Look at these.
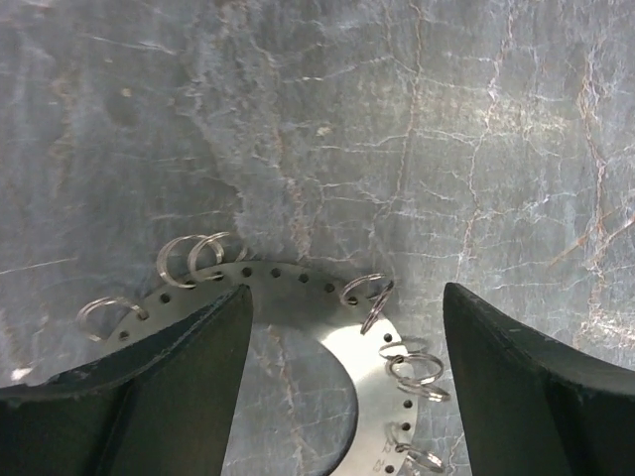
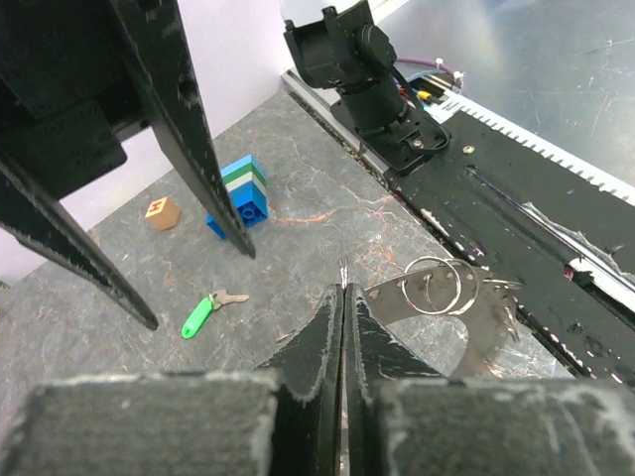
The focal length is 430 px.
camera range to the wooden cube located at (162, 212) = 58.9cm
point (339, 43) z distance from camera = 39.2cm
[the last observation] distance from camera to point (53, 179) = 17.6cm
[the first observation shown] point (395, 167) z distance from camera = 17.0cm
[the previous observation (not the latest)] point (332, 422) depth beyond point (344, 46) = 3.0cm
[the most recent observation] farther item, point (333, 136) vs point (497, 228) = Point (333, 136)
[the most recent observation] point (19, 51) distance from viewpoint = 14.2cm
